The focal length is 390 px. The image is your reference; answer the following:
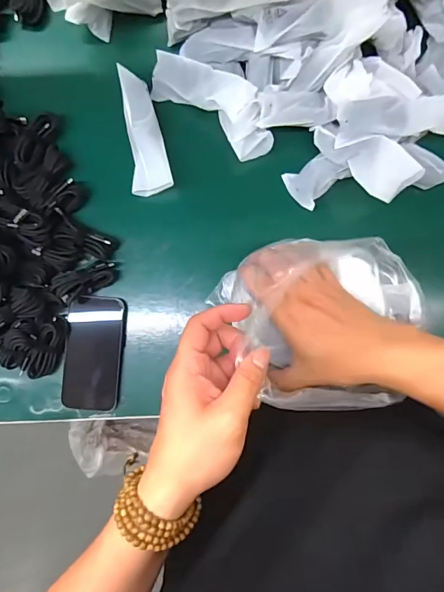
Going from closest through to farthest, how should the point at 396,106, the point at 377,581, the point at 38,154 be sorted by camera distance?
the point at 377,581 < the point at 396,106 < the point at 38,154

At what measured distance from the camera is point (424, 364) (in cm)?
29.8

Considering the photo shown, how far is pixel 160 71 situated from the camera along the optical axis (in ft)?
1.67

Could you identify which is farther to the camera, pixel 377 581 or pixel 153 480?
pixel 153 480

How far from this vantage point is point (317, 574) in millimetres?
223

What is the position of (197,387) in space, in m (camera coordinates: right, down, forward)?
(-0.016, 0.061, 0.265)

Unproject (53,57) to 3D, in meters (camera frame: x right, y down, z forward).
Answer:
(-0.237, -0.335, 0.555)

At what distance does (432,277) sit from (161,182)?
2.001 feet

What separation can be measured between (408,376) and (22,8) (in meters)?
0.62

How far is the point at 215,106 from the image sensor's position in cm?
48.1

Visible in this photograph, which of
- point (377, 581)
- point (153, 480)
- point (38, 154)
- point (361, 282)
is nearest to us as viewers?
point (377, 581)

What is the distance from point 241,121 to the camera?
481 mm

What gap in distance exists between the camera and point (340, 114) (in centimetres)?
46.5

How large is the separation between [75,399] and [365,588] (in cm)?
41.1

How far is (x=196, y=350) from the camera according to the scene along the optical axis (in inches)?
10.85

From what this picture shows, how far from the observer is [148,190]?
0.51m

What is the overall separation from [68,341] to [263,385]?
32.7 cm

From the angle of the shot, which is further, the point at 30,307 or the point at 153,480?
the point at 30,307

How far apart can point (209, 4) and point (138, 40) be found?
5.01 inches

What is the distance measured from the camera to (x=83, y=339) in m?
0.52

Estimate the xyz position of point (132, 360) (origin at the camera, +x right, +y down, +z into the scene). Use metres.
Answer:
(-0.122, 0.088, 0.535)

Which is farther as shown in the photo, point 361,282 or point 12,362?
point 12,362

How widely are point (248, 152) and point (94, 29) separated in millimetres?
261
